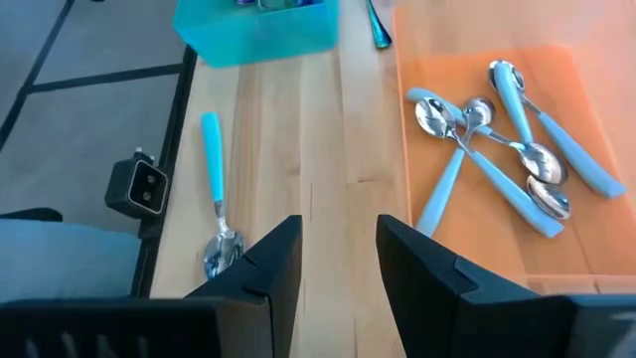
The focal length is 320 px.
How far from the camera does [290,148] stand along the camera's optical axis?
335 millimetres

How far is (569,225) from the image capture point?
0.254 meters

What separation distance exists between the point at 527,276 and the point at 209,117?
0.336m

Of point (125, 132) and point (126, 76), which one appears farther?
point (126, 76)

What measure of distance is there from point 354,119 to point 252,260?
0.278 meters

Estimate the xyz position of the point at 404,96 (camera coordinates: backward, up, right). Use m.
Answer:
(-0.334, 0.083, 0.092)

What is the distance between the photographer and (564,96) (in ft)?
0.986

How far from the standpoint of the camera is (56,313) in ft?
0.111

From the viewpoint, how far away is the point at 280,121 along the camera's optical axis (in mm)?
352

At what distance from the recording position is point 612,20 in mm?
326

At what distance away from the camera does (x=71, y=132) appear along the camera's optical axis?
64.25 inches

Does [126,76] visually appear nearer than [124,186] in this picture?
No

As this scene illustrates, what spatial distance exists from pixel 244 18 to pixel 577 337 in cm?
36.8

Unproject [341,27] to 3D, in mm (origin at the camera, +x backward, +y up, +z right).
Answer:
(-396, 184, 31)

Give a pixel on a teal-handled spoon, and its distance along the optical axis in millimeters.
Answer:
(213, 189), 326 millimeters

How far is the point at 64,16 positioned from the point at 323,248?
2.745 m

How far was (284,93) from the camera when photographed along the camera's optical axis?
0.368 meters

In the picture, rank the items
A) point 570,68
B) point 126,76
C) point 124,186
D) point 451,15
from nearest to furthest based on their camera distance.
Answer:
point 124,186 → point 570,68 → point 451,15 → point 126,76
